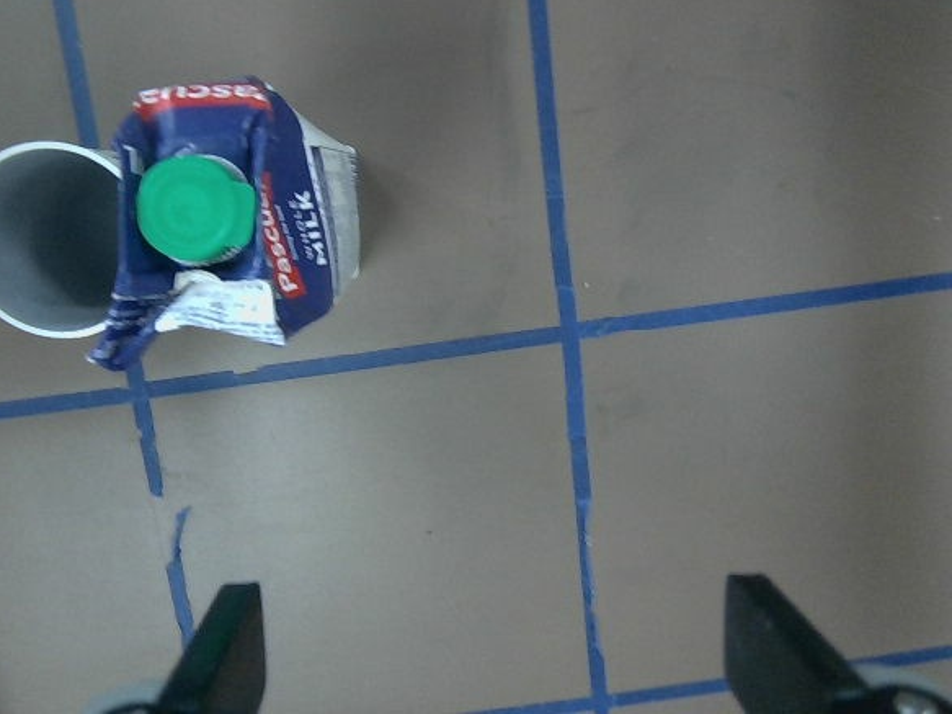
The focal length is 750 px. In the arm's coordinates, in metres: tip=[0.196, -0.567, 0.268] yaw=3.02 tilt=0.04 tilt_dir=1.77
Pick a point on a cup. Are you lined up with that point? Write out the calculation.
Cup: at (31, 219)
Spot straight below the gripper: (449, 362)
Gap right in the image: about -0.205 m
Gap up in the image: about 0.083 m
Image right, in the arm's axes = (cos(yaw), sin(yaw)) = (cos(3.02), sin(3.02)) = (-0.993, 0.121)
Image up, in the arm's axes = (-sin(yaw), cos(yaw)) = (-0.121, -0.993)
Move = gap right * image right + gap up * image up = -0.205 * (-0.993, 0.121) + 0.083 * (-0.121, -0.993) = (0.194, -0.107) m
New position = tip + move = (0.196, -0.567) + (0.194, -0.107) = (0.390, -0.674) m
Length of the move = sqrt(0.194^2 + (-0.107)^2) = 0.222 m
Lined up (within 0.02 m)? 0.222 >= 0.02, so no
